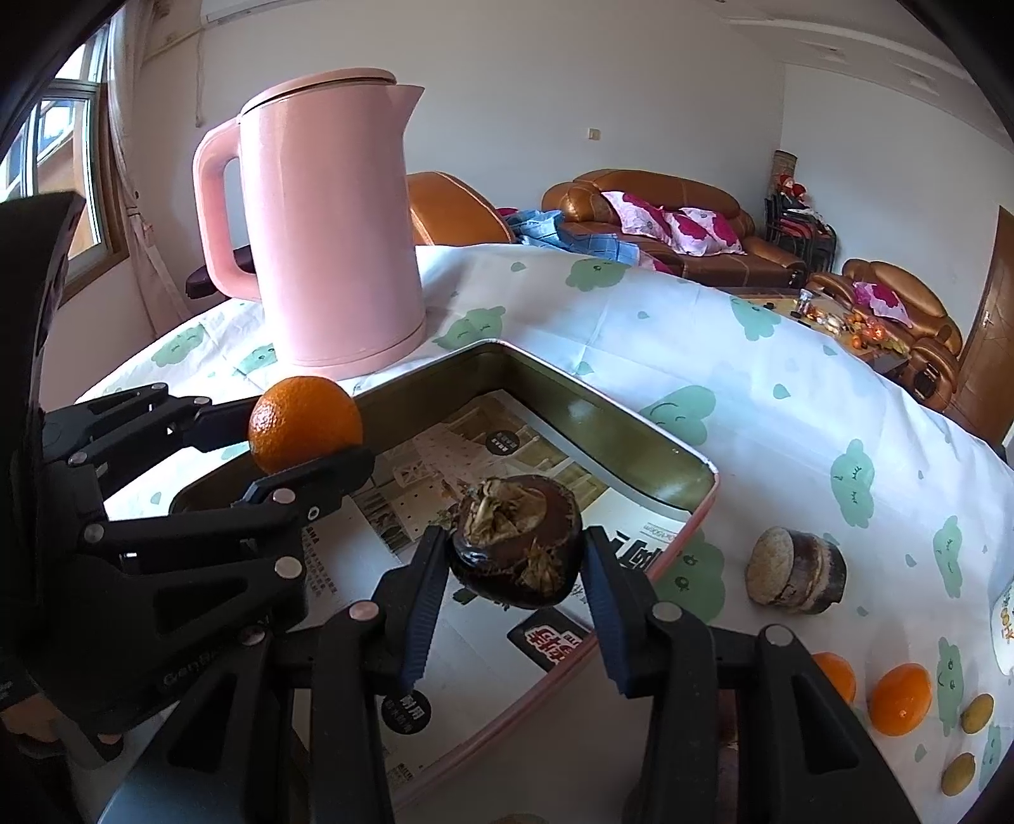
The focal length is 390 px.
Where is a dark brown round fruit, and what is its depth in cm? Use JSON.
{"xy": [519, 547], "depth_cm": 10.5}
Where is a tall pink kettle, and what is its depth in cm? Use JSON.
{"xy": [318, 147], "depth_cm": 17.5}
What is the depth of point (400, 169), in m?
0.229
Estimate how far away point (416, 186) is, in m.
1.113
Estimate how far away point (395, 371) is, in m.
0.277
